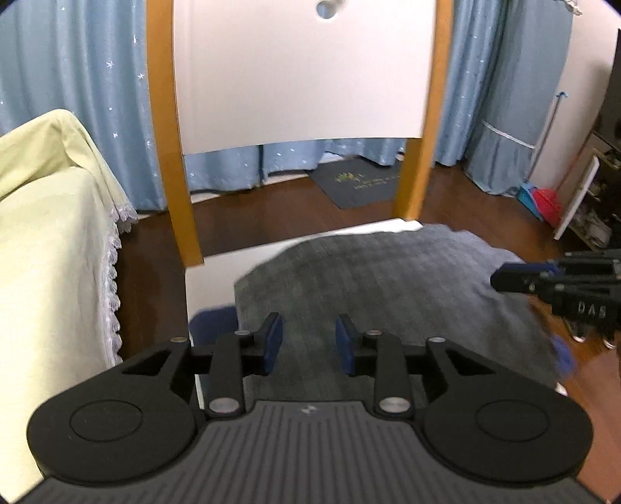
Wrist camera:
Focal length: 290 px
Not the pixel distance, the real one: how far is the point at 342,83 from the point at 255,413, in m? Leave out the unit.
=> 0.34
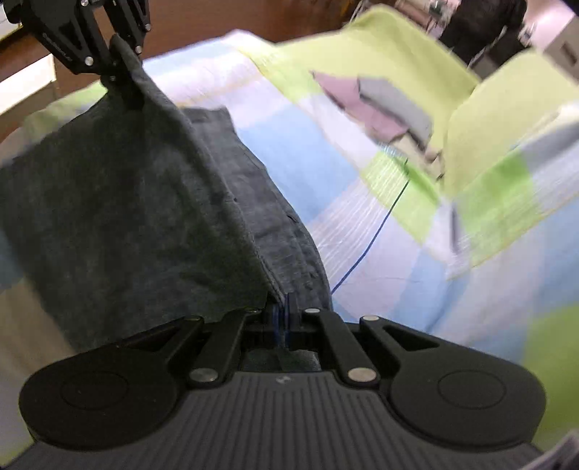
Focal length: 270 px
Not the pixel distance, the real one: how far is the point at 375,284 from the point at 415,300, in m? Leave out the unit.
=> 0.07
